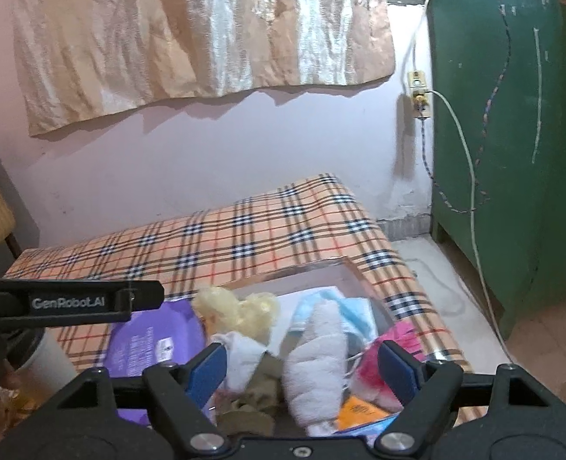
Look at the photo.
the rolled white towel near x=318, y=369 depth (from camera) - 0.249 metres
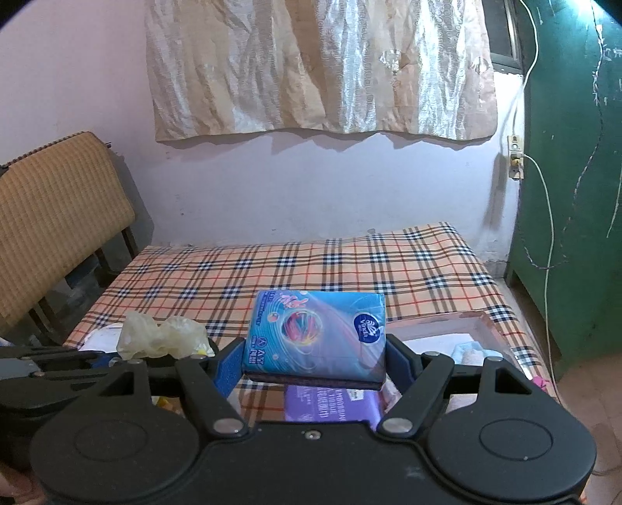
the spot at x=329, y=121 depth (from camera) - 0.877 metres
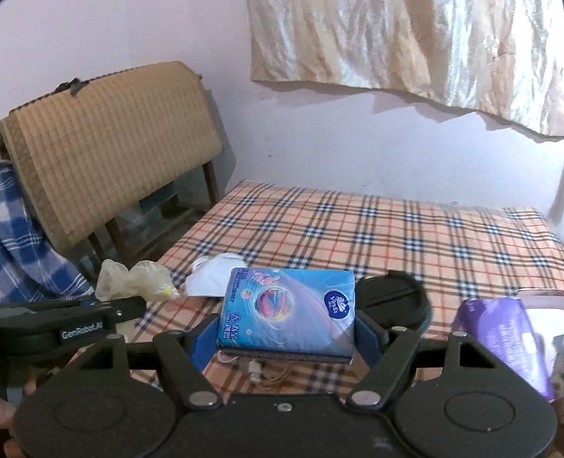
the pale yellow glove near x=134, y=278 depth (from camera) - 0.190 metres
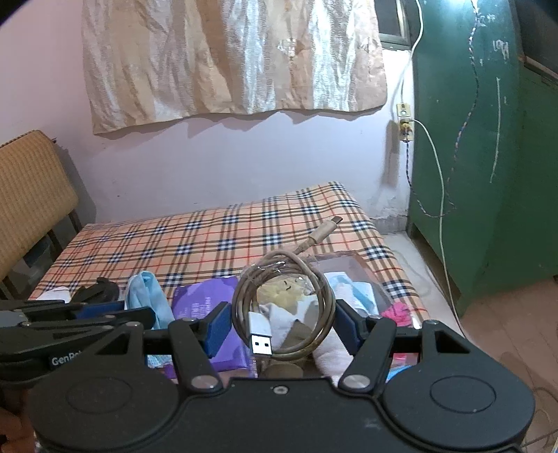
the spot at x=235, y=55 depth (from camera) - 0.760 metres
